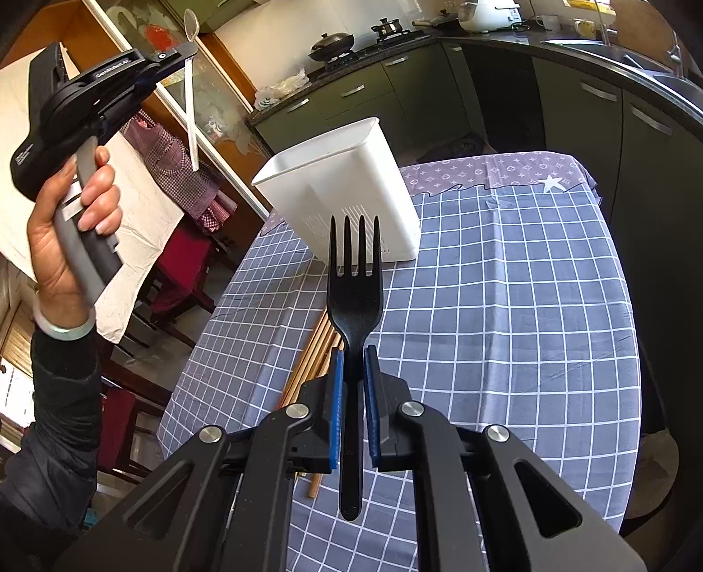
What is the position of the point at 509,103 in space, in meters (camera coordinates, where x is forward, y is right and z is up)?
(0.879, 0.694, 0.804)

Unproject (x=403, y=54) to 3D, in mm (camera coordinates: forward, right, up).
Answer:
(1172, 304, 1338)

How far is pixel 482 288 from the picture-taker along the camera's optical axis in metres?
0.255

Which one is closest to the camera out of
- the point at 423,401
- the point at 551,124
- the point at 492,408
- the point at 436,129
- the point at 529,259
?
the point at 492,408

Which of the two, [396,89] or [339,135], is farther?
[396,89]

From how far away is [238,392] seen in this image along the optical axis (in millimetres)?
324

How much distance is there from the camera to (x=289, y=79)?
4.842 feet

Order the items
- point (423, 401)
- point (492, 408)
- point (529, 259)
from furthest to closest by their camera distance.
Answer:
point (529, 259)
point (423, 401)
point (492, 408)

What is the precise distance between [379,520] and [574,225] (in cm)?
35.7

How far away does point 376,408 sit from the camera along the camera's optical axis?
0.081 m

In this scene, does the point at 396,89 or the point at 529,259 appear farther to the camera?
the point at 396,89

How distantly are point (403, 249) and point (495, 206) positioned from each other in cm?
13.6

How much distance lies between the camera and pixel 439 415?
75mm

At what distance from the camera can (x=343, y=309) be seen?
128mm

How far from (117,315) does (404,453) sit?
1.094m

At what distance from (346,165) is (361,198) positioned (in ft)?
0.128

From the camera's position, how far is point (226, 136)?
1.218 meters

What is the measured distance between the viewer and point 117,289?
2.521 feet

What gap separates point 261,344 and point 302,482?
19.3cm

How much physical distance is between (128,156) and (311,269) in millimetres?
1245

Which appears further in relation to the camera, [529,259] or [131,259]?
[131,259]

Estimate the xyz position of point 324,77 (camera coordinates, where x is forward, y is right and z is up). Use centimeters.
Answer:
(129.2, -15.3, 121.9)

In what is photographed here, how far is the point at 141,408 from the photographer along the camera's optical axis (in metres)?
1.083
